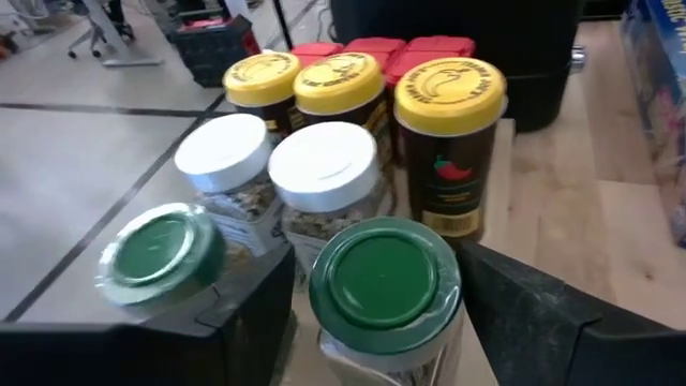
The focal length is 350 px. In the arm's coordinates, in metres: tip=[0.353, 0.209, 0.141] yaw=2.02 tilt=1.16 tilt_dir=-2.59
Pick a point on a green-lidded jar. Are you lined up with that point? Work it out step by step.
Green-lidded jar: at (384, 284)
Going straight down, the gripper lands at: (377, 256)
Error right in the picture: about 0.002 m
Error up in the picture: about -0.016 m
Picture right, in the arm's axes = (cos(yaw), sin(yaw)) = (cos(2.02), sin(2.02)) = (-0.434, 0.901)
Picture up, in the arm's axes = (-sin(yaw), cos(yaw)) = (-0.901, -0.434)
Move = error right * picture right + error up * picture up = 0.002 * (-0.434, 0.901) + (-0.016) * (-0.901, -0.434) = (0.014, 0.009) m
Goal = tip + move = (0.353, 0.209) + (0.014, 0.009) = (0.367, 0.218) m
Length of the move = sqrt(0.014^2 + 0.009^2) = 0.017 m
Lined up (within 0.02 m)? 0.017 < 0.02, so yes
